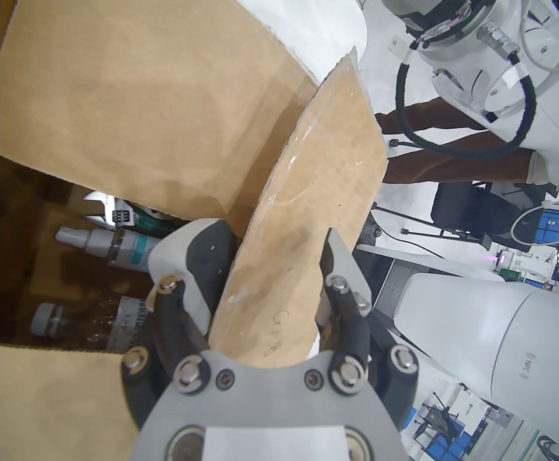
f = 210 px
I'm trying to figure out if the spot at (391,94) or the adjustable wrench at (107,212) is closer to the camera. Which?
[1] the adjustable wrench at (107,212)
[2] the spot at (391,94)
1

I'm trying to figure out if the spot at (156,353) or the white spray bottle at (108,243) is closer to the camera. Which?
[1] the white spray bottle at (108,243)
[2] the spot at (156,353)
2

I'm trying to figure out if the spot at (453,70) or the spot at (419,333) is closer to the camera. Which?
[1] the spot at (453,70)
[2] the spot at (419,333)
1

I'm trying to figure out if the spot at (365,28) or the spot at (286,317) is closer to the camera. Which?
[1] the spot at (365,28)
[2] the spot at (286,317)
2

